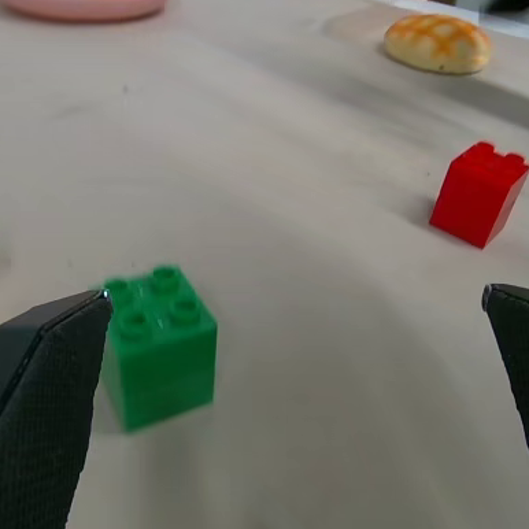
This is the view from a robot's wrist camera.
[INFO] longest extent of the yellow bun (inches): 3.7
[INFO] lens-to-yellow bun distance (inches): 18.2
